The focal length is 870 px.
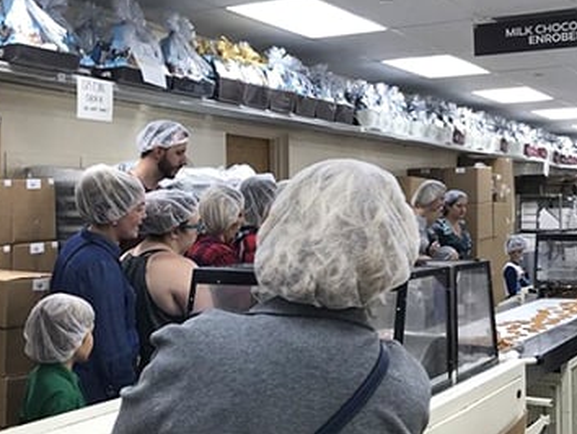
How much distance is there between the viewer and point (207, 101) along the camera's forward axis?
497 centimetres

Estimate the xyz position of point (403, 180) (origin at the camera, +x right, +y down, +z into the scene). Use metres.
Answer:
(1.14, -0.37, 8.85)

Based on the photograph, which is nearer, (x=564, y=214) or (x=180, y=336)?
(x=180, y=336)

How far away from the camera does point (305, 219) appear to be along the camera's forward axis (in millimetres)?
1204

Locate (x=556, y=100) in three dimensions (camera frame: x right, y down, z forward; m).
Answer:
(2.94, -1.28, 9.85)

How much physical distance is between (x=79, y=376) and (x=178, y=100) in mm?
2255

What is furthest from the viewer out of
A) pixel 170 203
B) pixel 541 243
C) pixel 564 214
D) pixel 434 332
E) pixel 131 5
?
pixel 564 214

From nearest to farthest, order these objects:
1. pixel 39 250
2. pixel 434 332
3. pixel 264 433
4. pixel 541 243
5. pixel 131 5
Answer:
pixel 264 433 → pixel 434 332 → pixel 39 250 → pixel 131 5 → pixel 541 243

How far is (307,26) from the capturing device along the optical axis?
577 cm

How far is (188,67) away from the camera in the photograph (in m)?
4.79

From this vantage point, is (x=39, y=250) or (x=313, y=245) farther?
(x=39, y=250)

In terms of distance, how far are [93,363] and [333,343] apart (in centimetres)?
185

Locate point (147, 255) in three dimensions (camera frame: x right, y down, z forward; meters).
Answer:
(-0.48, 0.13, 2.94)

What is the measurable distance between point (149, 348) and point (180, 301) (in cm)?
23

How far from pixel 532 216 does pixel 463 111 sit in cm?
285

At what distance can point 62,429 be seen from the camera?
178 centimetres

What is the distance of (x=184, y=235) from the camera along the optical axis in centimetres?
314

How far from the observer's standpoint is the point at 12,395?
131 inches

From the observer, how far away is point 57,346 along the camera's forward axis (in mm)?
2724

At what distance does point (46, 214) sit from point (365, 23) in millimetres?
2734

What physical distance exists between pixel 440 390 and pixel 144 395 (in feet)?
3.89

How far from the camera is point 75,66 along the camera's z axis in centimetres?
402

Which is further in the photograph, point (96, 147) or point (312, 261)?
point (96, 147)
